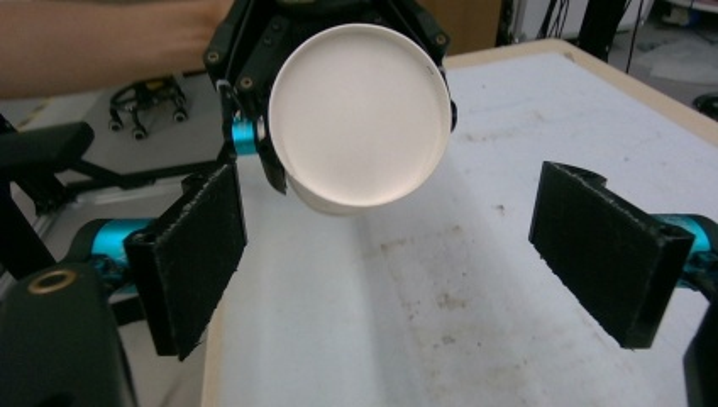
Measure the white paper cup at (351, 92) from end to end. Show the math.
Real size ≈ 6.4 cm
Edges: (330, 29), (388, 202)
Size in pixels = √((388 − 330)² + (202 − 29)²) = 182 px
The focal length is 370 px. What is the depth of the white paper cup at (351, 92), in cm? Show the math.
Distance = focal length × real size ÷ size in pixels = 370 × 6.4 ÷ 182 = 13.0 cm
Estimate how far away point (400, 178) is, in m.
0.138
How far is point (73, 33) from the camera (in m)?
0.286
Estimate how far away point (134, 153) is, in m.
1.673
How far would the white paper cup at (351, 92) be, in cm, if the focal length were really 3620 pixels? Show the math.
Distance = focal length × real size ÷ size in pixels = 3620 × 6.4 ÷ 182 = 127.3 cm
